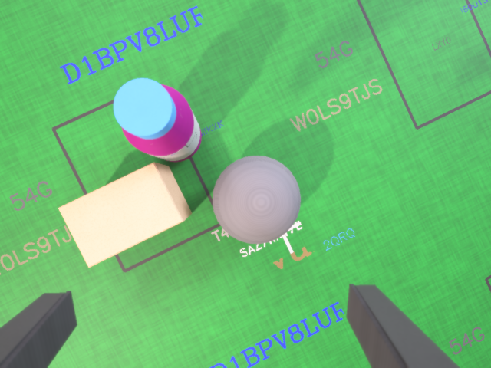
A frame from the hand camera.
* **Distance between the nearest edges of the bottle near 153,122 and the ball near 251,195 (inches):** 1
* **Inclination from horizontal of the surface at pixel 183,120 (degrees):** 66
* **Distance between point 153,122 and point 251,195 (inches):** 3
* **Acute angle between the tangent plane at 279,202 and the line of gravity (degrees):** 67
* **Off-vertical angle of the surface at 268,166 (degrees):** 40
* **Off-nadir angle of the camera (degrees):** 4
